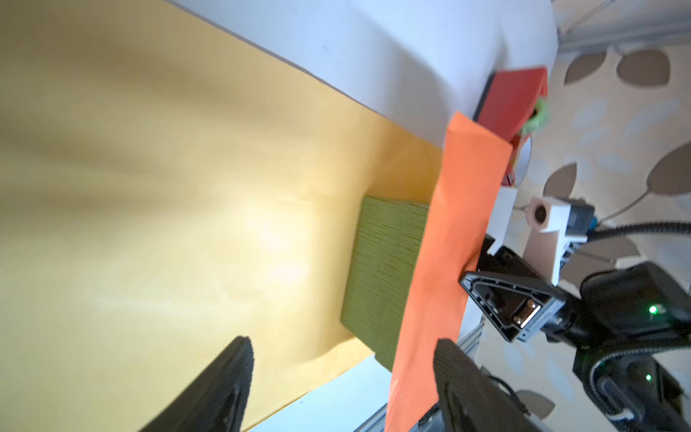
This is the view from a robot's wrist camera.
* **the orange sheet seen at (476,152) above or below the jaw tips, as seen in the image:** above
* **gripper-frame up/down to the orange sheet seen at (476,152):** 46 millimeters up
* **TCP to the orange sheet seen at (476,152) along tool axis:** 124 millimeters
